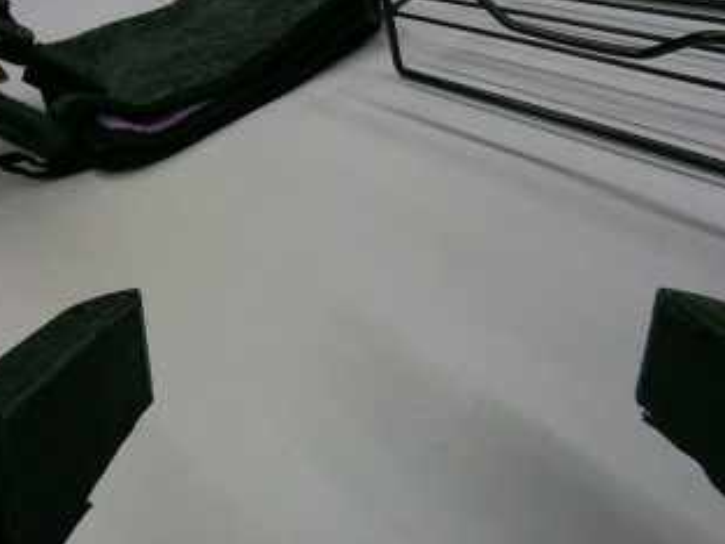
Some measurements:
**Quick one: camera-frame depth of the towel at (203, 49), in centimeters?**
~27.9 cm

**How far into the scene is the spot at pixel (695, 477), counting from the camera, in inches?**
~4.9 in

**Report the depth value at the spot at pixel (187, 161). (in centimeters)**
~25.0 cm

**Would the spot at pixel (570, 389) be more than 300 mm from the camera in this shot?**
nope

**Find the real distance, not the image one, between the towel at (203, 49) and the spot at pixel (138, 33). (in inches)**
~2.7 in

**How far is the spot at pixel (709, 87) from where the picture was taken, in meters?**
~0.209 m

